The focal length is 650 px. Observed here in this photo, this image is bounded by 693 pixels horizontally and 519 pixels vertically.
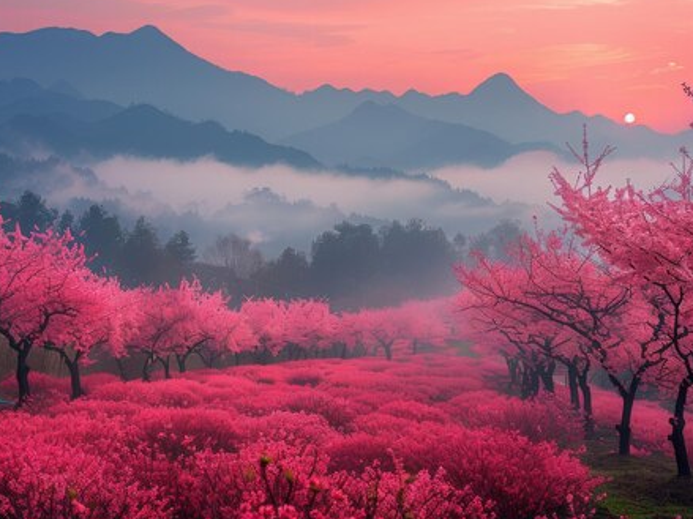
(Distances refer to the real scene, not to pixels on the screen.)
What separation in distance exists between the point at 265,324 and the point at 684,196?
4468 cm

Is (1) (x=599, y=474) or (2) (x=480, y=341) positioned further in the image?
(2) (x=480, y=341)

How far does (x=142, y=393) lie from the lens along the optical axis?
2228cm

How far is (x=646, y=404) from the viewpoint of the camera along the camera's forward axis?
130 feet

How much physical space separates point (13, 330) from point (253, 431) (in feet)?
39.6

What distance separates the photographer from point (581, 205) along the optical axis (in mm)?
12764

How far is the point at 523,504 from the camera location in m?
10.4

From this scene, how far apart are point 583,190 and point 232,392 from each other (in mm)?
16648

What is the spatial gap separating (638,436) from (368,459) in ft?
52.7

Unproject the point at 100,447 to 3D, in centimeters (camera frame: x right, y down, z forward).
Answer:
(-432, 329, 1124)

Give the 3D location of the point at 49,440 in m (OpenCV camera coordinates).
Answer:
(-5.22, 3.19, 11.21)

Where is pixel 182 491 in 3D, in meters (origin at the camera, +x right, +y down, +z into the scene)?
(-2.26, 3.19, 8.88)

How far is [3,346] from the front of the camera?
98.1 ft

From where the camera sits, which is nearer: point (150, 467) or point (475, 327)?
point (150, 467)

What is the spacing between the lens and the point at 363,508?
7.15m

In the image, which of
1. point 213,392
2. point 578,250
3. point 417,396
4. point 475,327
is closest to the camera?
point 578,250

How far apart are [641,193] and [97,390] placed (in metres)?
19.2

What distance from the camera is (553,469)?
10863 millimetres

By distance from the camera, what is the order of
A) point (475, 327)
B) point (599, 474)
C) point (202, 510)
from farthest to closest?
point (475, 327) > point (599, 474) > point (202, 510)

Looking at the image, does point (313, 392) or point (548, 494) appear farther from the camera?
point (313, 392)

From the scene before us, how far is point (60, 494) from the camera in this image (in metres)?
7.20

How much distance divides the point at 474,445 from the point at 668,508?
4369 mm

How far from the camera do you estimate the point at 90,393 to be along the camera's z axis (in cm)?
2497
